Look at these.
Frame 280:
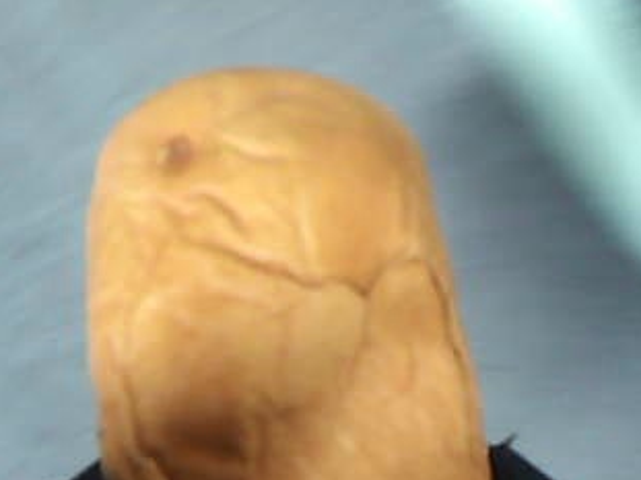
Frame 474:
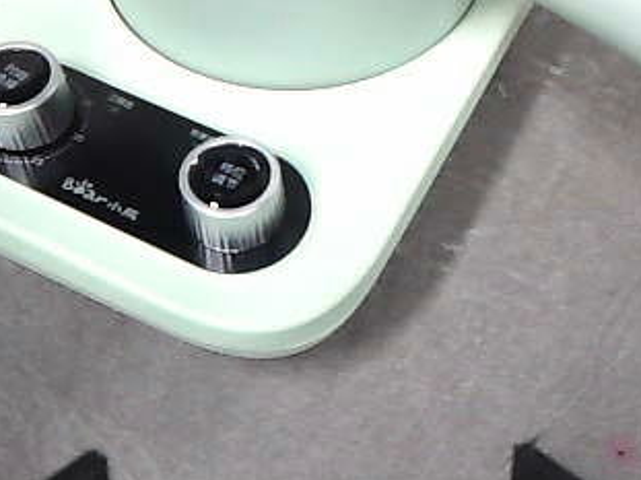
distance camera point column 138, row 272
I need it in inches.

11.8 inches.

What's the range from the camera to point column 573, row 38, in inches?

17.0 inches.

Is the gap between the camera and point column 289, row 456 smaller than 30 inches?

Yes.

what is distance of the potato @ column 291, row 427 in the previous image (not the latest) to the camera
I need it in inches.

3.9 inches.

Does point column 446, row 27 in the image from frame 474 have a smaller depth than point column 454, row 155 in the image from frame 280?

No.

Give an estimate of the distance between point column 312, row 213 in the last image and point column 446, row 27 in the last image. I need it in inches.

3.7 inches.

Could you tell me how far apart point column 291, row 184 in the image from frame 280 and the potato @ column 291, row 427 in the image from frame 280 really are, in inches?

1.0 inches.

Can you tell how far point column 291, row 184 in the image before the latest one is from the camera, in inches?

4.1 inches.

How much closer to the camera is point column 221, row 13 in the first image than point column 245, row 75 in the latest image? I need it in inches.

3.1 inches.

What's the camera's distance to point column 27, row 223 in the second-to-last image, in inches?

10.5 inches.

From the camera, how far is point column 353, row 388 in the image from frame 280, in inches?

4.0 inches.

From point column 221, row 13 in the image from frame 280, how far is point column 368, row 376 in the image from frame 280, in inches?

7.0 inches.

